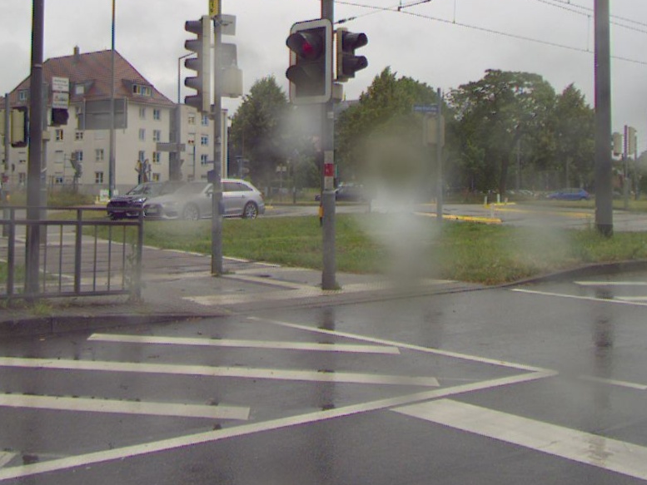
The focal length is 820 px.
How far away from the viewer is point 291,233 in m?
18.5

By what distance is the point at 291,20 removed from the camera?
9.93m

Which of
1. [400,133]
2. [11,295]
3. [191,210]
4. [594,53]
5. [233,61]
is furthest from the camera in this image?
[400,133]

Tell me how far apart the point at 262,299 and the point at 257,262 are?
3735mm

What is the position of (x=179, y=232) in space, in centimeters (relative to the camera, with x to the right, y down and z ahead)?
(-346, -22, 1939)

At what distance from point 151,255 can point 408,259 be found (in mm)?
4270

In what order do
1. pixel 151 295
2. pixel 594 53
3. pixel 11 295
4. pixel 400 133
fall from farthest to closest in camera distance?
pixel 400 133, pixel 594 53, pixel 151 295, pixel 11 295

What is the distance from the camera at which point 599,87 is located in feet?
57.7

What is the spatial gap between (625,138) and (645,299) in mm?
30234

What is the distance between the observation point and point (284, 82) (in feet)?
32.8

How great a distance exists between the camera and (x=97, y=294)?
8.48m

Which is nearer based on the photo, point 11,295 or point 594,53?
point 11,295

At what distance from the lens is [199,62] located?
38.4ft

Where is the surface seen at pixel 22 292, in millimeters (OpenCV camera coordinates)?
(-2896, 481, 7613)

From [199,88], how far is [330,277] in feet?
11.6

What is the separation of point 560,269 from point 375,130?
6400 cm

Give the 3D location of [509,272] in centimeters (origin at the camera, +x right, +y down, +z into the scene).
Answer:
(236, 35, 1130)

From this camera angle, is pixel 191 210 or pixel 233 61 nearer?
pixel 233 61

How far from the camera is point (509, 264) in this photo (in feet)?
37.7

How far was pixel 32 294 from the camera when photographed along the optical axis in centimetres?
763

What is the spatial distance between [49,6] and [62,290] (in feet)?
36.5

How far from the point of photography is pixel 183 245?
51.3 feet

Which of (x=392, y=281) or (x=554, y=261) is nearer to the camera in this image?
(x=392, y=281)
